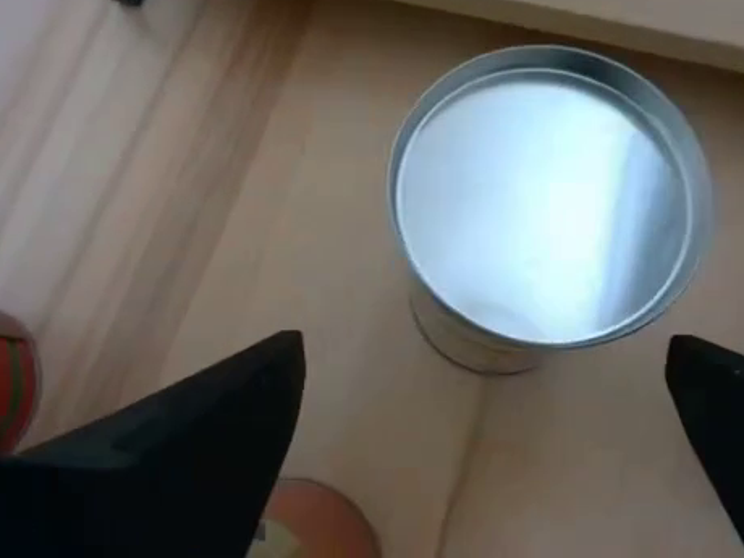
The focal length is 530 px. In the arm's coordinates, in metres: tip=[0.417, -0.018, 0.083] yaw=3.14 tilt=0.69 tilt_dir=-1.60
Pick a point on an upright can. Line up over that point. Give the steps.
Upright can: at (542, 204)
Going straight down, the gripper lands at: (474, 404)
Gap right in the picture ≈ 0.009 m
Gap up in the picture ≈ 0.033 m
Picture right, in the arm's axes = (cos(yaw), sin(yaw)) = (cos(3.14), sin(3.14)) = (-1.000, 0.002)
Picture up, in the arm's axes = (-sin(yaw), cos(yaw)) = (-0.002, -1.000)
Move = gap right × picture right + gap up × picture up = 0.009 × (-1.000, 0.002) + 0.033 × (-0.002, -1.000) = (-0.009, -0.033) m
Target = tip + move = (0.417, -0.018) + (-0.009, -0.033) = (0.408, -0.051) m
Distance to move = √((-0.009)² + (-0.033)²) = 0.034 m
Lined up before the move (within 0.02 m)? 0.034 ≥ 0.02, so no
